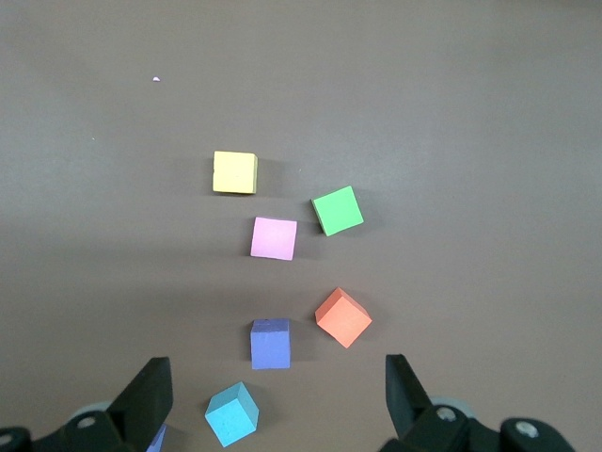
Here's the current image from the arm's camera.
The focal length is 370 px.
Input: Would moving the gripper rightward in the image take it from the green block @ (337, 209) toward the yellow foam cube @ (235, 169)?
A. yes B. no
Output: B
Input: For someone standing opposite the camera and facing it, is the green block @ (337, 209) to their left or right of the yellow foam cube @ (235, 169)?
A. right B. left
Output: B
